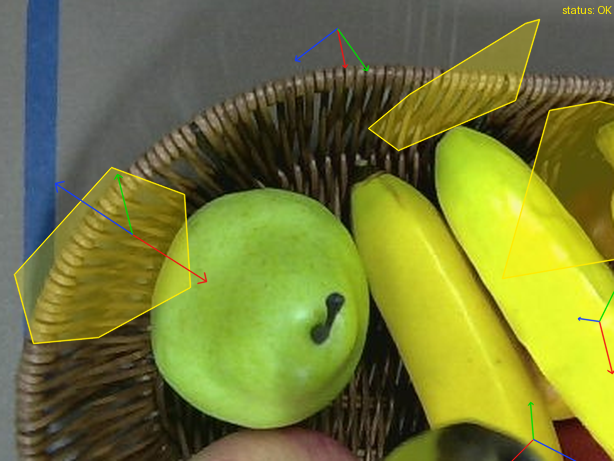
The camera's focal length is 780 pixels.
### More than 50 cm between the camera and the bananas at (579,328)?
No.

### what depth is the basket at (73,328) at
Maybe 26.2 cm.

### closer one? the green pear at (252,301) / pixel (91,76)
It looks like the green pear at (252,301) is nearer.

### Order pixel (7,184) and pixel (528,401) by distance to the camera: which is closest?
Looks like pixel (528,401).

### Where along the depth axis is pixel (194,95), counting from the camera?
Somewhere near 28.2 cm.

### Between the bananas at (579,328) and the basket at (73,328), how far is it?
About 16.0 cm, straight-line.

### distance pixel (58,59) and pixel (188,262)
8.8 cm or so.

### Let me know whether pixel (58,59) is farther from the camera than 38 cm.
No.

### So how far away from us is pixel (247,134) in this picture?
It's about 25.5 cm away.

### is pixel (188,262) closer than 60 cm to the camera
Yes.

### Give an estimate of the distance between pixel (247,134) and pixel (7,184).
It comes to 8.8 cm.

